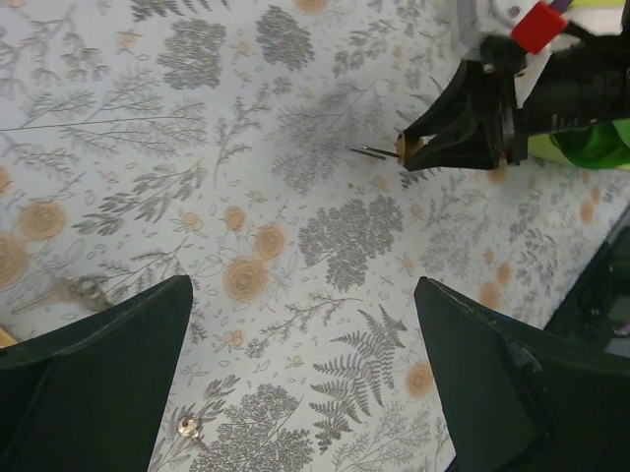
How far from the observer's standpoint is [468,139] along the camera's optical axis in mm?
281

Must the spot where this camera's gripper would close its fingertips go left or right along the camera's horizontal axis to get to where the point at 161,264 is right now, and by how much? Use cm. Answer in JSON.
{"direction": "left", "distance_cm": 11.7}

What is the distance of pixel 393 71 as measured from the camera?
0.428 meters

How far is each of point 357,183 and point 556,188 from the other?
356 mm

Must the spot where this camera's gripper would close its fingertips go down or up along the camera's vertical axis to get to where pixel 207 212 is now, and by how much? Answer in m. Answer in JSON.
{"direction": "up", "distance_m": 0.041}

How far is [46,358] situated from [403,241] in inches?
15.35

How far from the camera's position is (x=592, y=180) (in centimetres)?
61.0

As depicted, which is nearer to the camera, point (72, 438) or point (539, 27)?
point (72, 438)

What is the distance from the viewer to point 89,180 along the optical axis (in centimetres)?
29.0

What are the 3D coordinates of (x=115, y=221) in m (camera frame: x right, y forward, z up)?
(-0.149, 0.298, 0.014)

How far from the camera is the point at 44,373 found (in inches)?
2.66

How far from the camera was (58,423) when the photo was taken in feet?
0.234

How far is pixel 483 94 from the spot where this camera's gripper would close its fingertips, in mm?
199

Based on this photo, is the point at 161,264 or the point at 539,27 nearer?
the point at 539,27

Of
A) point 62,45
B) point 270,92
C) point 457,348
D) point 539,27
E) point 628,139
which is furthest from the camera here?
point 628,139

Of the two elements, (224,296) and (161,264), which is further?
(224,296)

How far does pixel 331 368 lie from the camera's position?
38.3 centimetres

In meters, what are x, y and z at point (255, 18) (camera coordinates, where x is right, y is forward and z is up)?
(-0.048, 0.354, 0.205)

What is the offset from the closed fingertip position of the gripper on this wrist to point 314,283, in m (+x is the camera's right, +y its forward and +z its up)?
(0.008, 0.227, -0.025)

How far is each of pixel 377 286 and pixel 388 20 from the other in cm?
29.5

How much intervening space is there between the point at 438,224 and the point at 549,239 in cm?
22.2

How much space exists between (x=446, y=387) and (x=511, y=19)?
0.626 ft

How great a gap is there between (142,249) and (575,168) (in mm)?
624

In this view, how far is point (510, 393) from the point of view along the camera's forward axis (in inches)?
3.24

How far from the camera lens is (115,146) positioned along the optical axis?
299 mm

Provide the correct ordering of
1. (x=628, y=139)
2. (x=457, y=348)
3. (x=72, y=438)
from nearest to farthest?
(x=72, y=438), (x=457, y=348), (x=628, y=139)

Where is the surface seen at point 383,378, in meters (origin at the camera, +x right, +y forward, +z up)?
(0.081, 0.412, -0.148)
